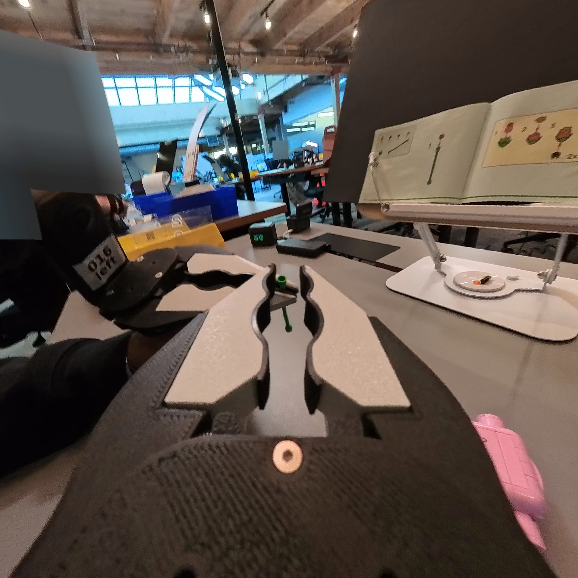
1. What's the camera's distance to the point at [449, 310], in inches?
It's about 13.2 in away.
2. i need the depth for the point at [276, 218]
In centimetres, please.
Roughly 365.7 cm from the viewpoint.
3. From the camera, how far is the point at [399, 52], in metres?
It's 0.324 m away.
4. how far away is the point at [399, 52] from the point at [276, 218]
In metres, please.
It's about 3.433 m.
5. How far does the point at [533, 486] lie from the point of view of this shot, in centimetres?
13.7 cm.
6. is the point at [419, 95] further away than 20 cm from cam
yes
